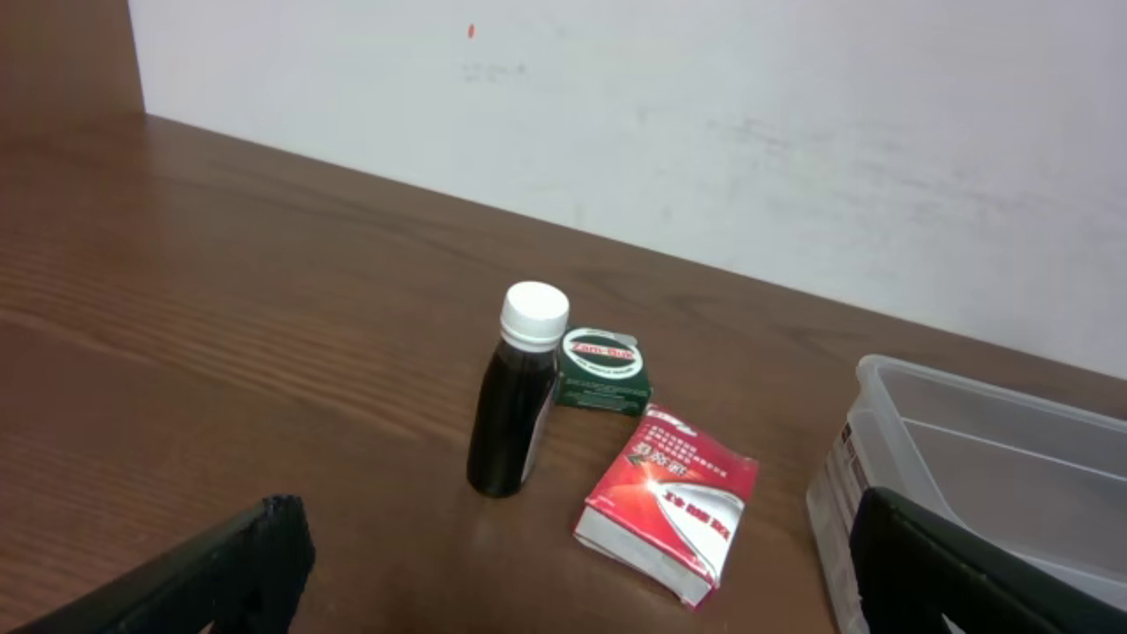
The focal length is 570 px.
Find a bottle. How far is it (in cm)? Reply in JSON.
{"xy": [518, 384], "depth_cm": 26.4}
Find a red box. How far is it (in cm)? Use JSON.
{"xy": [659, 522], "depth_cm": 26.8}
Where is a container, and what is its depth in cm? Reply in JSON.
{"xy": [1004, 458], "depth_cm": 31.2}
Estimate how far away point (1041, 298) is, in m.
0.58
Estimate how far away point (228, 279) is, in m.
0.41
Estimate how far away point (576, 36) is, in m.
0.53
